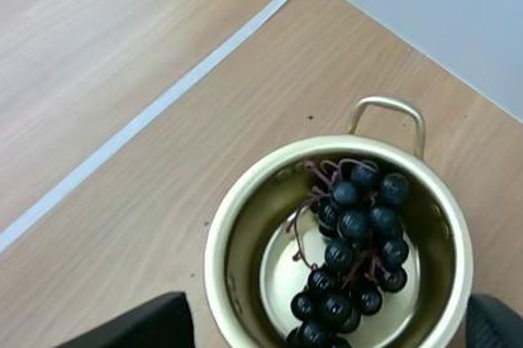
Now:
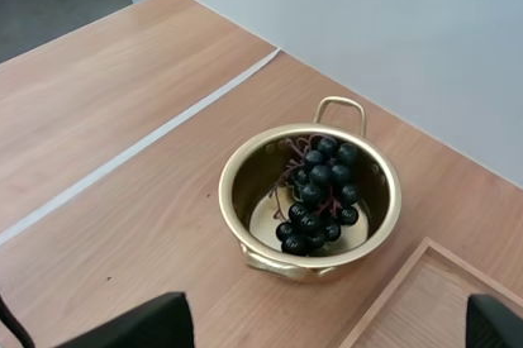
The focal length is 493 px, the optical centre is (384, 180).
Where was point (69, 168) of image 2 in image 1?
[26, 180]
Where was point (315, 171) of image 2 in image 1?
[347, 220]
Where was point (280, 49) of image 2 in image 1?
out of view
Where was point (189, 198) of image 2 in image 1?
[181, 226]
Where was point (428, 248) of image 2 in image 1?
hidden
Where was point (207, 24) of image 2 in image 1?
out of view
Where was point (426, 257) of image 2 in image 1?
hidden
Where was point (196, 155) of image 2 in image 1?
[191, 156]
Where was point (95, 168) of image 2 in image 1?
[59, 180]
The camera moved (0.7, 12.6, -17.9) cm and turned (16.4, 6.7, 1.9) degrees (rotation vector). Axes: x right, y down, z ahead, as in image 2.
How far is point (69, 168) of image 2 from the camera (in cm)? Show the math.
Match in image 1: (26, 180)
Lens distortion: too large to triangulate
Depth ≈ 51.0 cm
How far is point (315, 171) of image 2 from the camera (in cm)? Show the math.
Match in image 1: (347, 220)
Lens distortion: small
With the camera's turn undone = (347, 220) rotated by (-16.4, -6.7, -1.9) degrees = (287, 374)
Shift in y = 374 − 171 = 203 px
Pixels from centre = 374 − 180 = 194 px
Depth = (focal length × move down − pixels from centre × move ahead) ÷ shift = (493 × 12.6 − 194 × (-17.9)) ÷ 203 = (6211.8 − (-3472.6)) ÷ 203 = 9684.4 ÷ 203 = 47.7 cm
